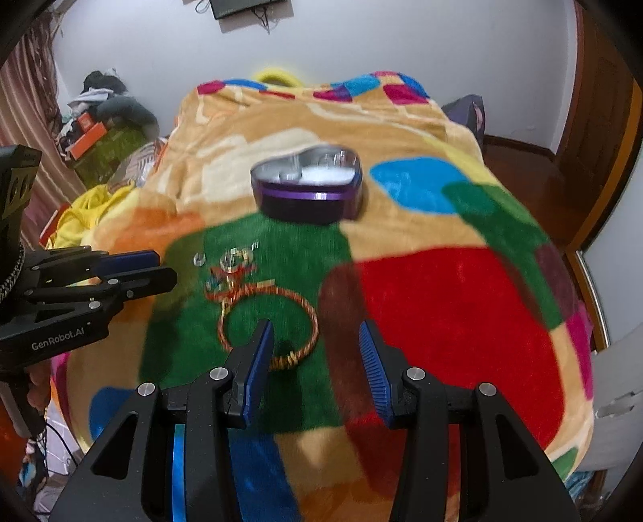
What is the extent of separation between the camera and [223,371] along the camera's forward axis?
76 millimetres

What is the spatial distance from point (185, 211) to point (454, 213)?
0.262 meters

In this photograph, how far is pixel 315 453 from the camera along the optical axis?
94 millimetres

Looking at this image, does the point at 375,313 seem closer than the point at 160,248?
Yes

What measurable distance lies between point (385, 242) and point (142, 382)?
188 millimetres

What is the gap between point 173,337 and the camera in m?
0.140

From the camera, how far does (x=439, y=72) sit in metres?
0.956

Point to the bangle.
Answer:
[315, 324]

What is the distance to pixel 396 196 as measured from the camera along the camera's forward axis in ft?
0.670

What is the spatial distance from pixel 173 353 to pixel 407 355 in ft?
0.452

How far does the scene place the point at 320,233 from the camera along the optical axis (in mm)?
185

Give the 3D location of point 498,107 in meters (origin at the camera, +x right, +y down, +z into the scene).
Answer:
(1.205, -1.029, 1.015)

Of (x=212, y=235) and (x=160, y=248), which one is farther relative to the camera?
(x=212, y=235)

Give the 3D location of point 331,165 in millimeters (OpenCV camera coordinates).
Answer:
(18, -97, 227)

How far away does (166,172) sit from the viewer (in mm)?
311

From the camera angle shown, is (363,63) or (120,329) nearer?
(120,329)

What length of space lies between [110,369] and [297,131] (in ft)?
1.125

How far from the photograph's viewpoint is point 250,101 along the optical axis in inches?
21.04
